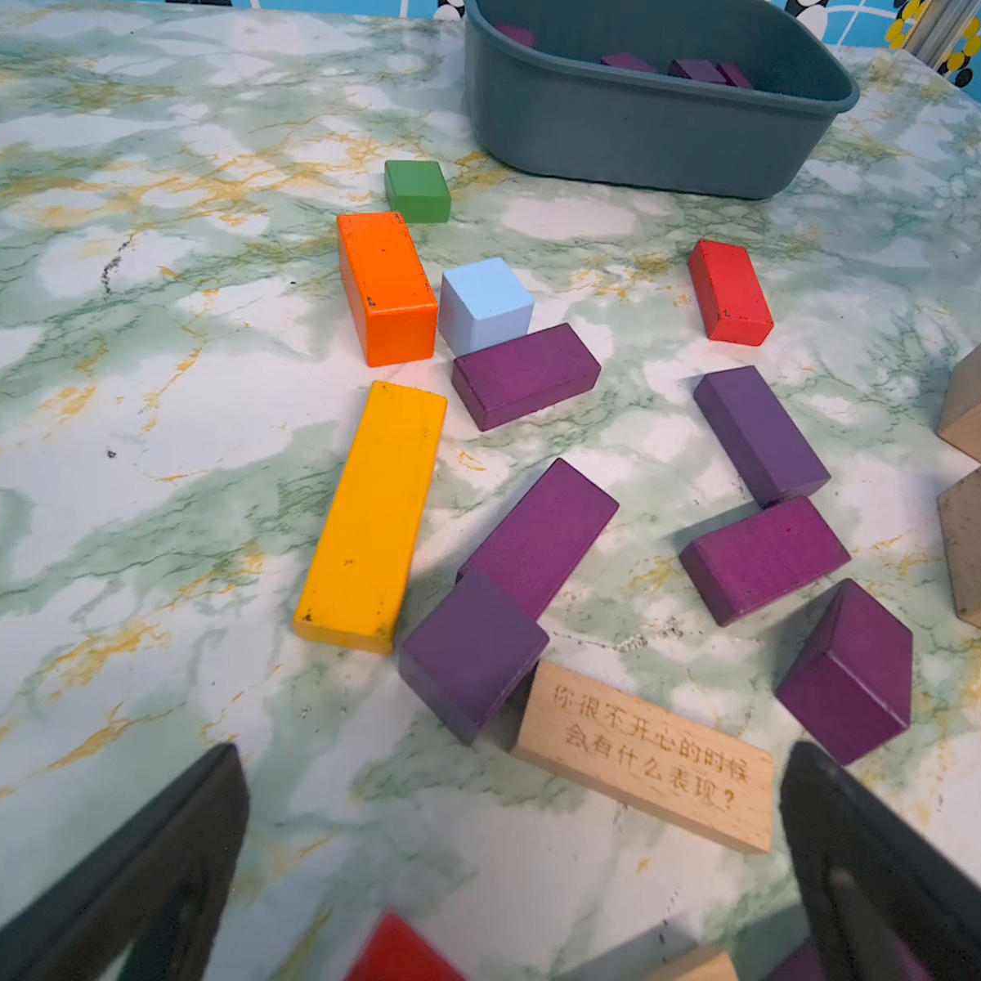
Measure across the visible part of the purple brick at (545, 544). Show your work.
Physical size ~ 2.9 cm
Opposite edges: (507, 514), (574, 567)
Size in pixels = sqrt((574 - 507)**2 + (567 - 514)**2) = 85 px
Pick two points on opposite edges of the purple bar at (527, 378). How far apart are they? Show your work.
Physical size ~ 3.1 cm
Opposite edges: (513, 340), (540, 410)
Size in pixels = sqrt((540 - 513)**2 + (410 - 340)**2) = 75 px
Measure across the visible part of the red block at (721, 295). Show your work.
Physical size ~ 3.4 cm
Opposite edges: (698, 302), (760, 284)
Size in pixels = sqrt((760 - 698)**2 + (302 - 284)**2) = 65 px
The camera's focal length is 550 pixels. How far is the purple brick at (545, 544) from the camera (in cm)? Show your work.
Depth = focal length * physical size / size in pixels = 550 * 2.9 / 85 = 18.8 cm
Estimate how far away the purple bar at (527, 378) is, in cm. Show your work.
Depth = focal length * physical size / size in pixels = 550 * 3.1 / 75 = 22.7 cm
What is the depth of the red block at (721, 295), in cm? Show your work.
Depth = focal length * physical size / size in pixels = 550 * 3.4 / 65 = 28.8 cm
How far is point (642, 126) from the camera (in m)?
0.312
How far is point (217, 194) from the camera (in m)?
0.276
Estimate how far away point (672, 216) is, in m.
0.348
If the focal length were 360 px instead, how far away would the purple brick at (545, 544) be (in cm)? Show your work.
Depth = focal length * physical size / size in pixels = 360 * 2.9 / 85 = 12.3 cm
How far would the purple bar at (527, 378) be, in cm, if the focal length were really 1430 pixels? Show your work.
Depth = focal length * physical size / size in pixels = 1430 * 3.1 / 75 = 59.1 cm
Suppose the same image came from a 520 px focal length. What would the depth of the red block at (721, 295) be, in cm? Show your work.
Depth = focal length * physical size / size in pixels = 520 * 3.4 / 65 = 27.2 cm
